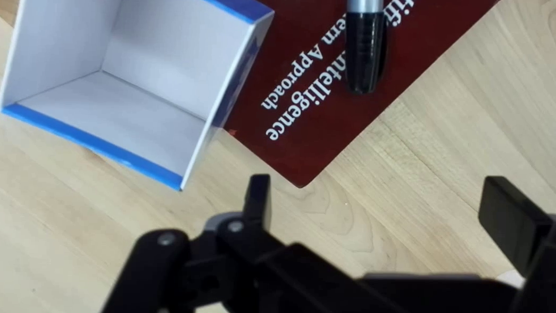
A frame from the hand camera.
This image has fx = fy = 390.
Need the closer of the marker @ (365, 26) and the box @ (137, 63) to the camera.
Checking the marker @ (365, 26) against the box @ (137, 63), the one with less depth is the marker.
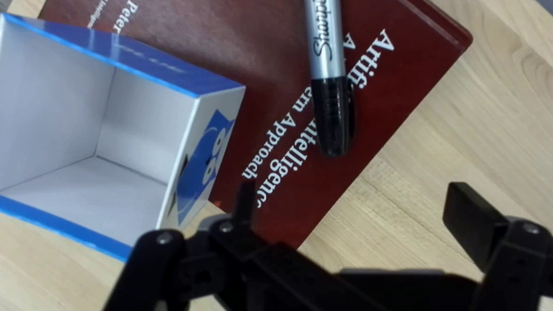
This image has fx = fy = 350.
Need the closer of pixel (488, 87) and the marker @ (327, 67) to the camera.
Checking pixel (488, 87) against the marker @ (327, 67), the one with less depth is the marker @ (327, 67).
